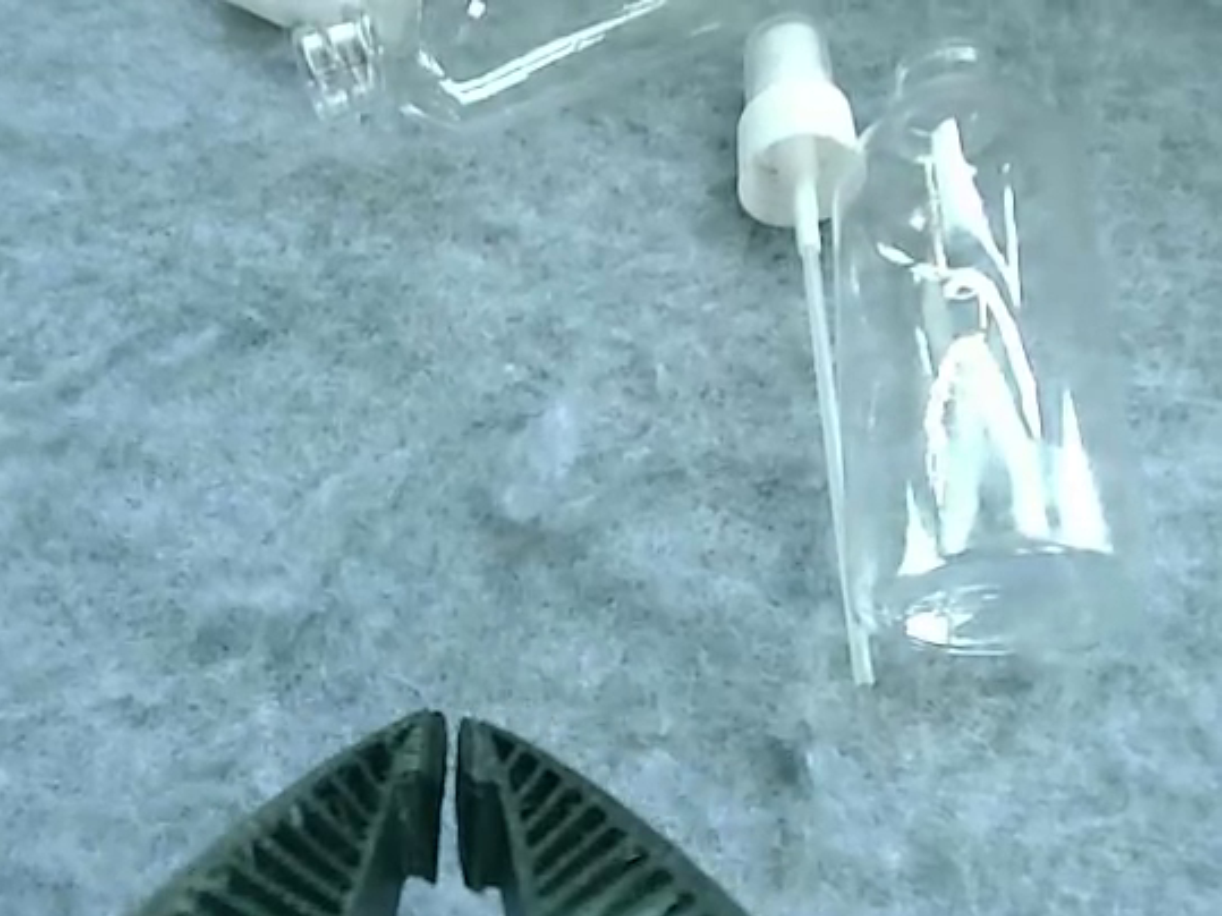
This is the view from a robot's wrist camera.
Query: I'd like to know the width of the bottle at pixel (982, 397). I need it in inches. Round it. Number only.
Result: 2
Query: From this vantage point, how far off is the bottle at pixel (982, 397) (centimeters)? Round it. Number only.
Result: 19
